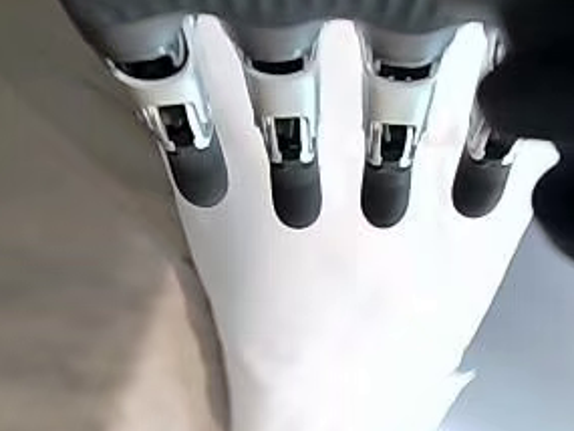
1. Tell me which of pixel (3, 262) and pixel (520, 1) is more distant from the lens.
pixel (3, 262)
2. Tell me which of pixel (75, 113) and pixel (250, 158) is more distant from the lens.
pixel (75, 113)
3. Estimate the camera's range to pixel (25, 421). (in inches)
about 12.7 inches
4. If I'm looking through this camera, how far away is pixel (264, 403) (inches)?
about 13.5 inches
5. what depth is pixel (156, 166) at
(in inches)
about 12.2 inches
6. Pixel (264, 403) is how far from pixel (75, 113) (inches)?
about 6.6 inches
